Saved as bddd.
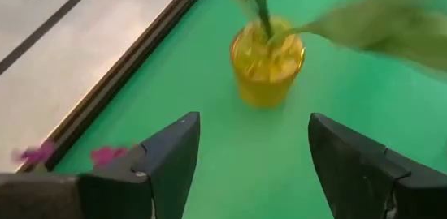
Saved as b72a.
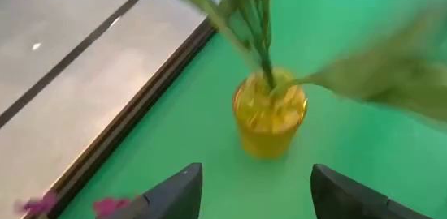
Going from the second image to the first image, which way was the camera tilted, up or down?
Down.
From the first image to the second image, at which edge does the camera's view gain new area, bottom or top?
Top.
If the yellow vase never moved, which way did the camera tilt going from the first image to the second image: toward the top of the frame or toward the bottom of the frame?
Toward the top of the frame.
